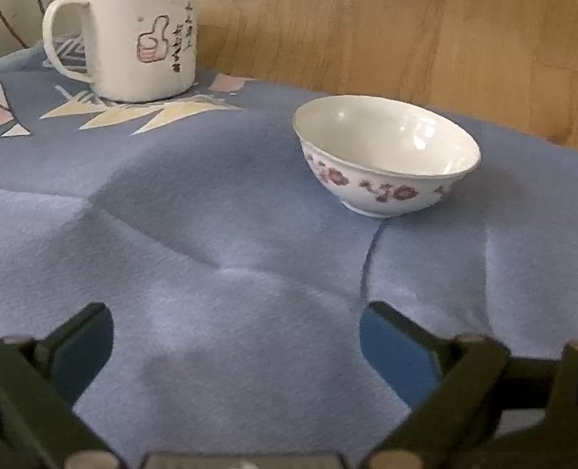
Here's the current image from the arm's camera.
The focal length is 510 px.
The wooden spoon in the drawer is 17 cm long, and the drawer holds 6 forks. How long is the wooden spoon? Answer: 17 cm
Compute the depth of the blue tablecloth at 161,215 in camera coordinates. Answer: 8.9 inches
Which of the white enamel mug at 137,36 and the white bowl at 387,154 is the camera farther from? Answer: the white enamel mug
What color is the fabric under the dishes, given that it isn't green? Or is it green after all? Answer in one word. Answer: Blue
How much extra depth does the point at 343,4 have over the point at 94,62? Answer: 2.9 inches
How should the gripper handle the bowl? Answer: Gently, by its rim
Between the point at 103,189 and the point at 191,6, which is further from where the shot was taken? Answer: the point at 191,6
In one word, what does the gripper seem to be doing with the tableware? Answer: Reaching
